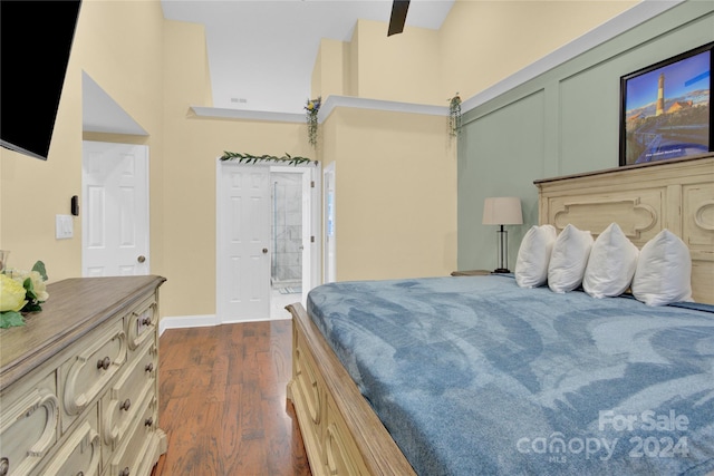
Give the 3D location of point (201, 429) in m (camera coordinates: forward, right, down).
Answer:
(2.14, -0.94, 1.15)

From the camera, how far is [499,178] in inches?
145

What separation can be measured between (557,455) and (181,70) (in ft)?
16.8

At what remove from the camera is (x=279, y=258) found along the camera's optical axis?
298 inches

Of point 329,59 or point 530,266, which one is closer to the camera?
point 530,266

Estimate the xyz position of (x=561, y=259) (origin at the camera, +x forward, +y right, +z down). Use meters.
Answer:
(2.14, 1.23, 0.13)

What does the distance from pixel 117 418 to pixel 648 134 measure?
3236 mm

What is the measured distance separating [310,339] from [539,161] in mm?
2626

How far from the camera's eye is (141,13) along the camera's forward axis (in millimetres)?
3307

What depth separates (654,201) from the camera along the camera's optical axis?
84.1 inches

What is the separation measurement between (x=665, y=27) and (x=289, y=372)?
11.8 feet

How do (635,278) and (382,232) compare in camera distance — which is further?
(382,232)

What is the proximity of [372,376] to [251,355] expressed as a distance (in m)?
2.68

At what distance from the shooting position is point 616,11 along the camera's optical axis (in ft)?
8.43

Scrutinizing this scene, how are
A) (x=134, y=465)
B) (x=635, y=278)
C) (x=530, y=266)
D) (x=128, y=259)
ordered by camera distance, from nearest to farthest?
(x=134, y=465) < (x=635, y=278) < (x=530, y=266) < (x=128, y=259)

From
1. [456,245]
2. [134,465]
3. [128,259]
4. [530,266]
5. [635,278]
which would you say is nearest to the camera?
[134,465]

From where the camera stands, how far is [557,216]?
9.28ft

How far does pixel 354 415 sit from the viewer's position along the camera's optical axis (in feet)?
3.34

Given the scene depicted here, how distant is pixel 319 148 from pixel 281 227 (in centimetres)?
318

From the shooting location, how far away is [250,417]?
2285mm

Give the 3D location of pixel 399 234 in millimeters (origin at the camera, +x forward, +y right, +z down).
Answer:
(4312, 522, -41)

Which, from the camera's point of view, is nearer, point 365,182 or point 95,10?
point 95,10

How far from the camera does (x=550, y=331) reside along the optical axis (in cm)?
128
